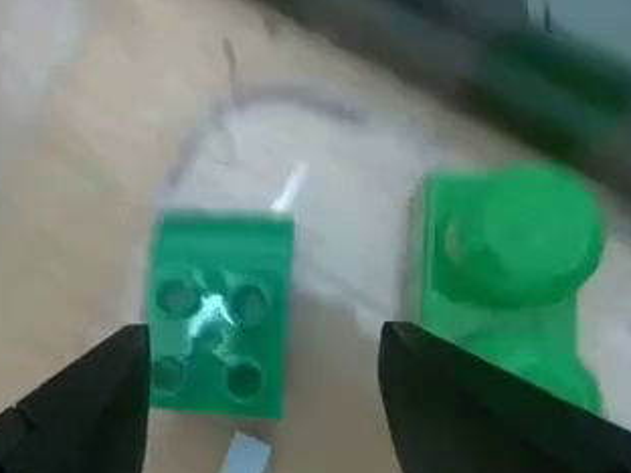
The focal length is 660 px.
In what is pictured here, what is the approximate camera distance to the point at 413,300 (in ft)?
0.529

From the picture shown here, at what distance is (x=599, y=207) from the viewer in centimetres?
17.2

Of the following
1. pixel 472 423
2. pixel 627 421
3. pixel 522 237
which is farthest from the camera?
pixel 627 421

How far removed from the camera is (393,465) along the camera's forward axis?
0.160 meters

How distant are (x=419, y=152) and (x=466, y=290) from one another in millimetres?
48

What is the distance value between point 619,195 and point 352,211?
0.063m

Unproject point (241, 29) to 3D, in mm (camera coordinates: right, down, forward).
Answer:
(-20, -57, 178)

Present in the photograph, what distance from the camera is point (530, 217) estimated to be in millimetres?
131

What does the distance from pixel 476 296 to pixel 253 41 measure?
0.297 ft

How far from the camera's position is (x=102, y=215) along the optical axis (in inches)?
6.62

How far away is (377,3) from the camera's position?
0.167 metres

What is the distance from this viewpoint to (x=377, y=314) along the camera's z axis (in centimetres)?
16.6

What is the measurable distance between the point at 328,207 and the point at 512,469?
105 millimetres

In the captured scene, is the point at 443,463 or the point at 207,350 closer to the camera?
the point at 443,463

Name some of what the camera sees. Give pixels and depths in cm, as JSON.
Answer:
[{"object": "small green brick", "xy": [223, 314], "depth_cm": 13.7}]

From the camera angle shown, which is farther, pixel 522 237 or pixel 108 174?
pixel 108 174

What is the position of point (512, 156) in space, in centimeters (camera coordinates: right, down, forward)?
(4.8, -2.0, 17.4)

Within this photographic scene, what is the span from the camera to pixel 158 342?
0.135 meters
